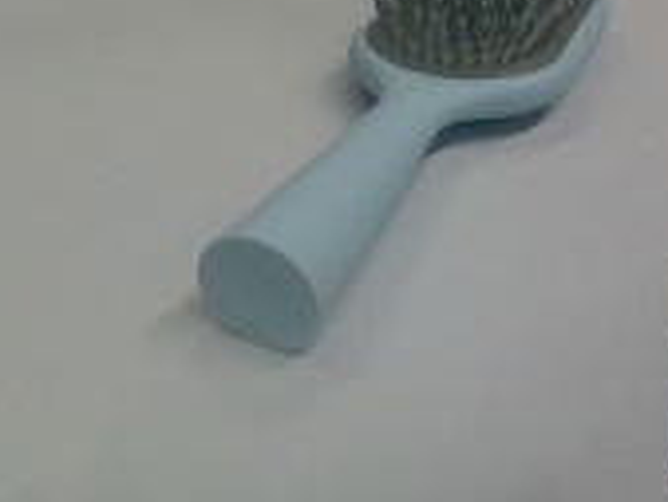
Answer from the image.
Give the depth of the point at (571, 243) relative to the camera.
[A] 5.1 in
[B] 9.4 in
B
How far from the camera would you say the point at (306, 247) is?
[A] 7.4 in
[B] 4.3 in
A
depth from camera for the point at (306, 132)
[A] 21.1 in
[B] 11.0 in
B
